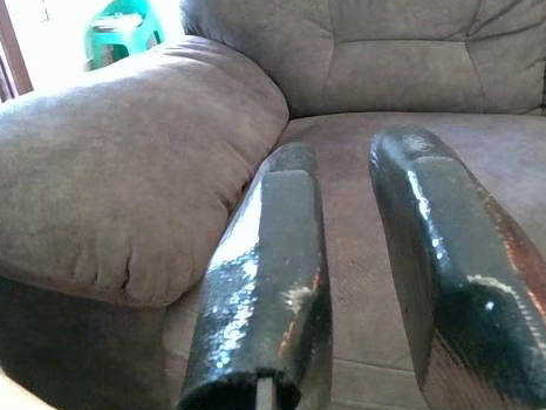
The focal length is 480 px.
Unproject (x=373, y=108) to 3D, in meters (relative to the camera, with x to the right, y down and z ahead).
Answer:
(0.174, -0.168, 0.796)

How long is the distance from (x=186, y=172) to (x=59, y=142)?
0.115 metres

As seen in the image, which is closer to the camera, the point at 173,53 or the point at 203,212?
the point at 203,212

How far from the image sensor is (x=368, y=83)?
0.783m

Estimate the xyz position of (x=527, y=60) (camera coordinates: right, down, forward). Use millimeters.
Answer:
(434, -246, 757)

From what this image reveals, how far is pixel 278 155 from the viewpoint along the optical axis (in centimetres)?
8.5

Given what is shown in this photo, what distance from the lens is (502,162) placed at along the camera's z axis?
0.558 metres

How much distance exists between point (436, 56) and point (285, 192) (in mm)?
784

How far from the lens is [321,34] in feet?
2.565

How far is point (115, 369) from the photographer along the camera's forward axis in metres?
0.491

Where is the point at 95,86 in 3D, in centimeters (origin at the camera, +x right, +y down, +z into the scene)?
(-19.8, -13.4, 53.0)

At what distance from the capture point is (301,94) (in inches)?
31.91

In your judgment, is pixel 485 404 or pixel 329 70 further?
pixel 329 70

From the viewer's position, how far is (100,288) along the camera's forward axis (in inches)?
15.47

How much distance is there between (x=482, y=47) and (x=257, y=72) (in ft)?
1.259

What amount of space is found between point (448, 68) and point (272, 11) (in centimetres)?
31.5

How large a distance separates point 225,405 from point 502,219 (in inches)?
1.80

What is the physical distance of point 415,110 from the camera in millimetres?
785

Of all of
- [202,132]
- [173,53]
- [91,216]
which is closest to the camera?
[91,216]

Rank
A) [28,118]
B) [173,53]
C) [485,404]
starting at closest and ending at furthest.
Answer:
[485,404] < [28,118] < [173,53]

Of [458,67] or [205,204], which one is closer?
[205,204]

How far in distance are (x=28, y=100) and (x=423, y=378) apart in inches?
20.30

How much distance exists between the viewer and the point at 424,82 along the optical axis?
76.9 centimetres
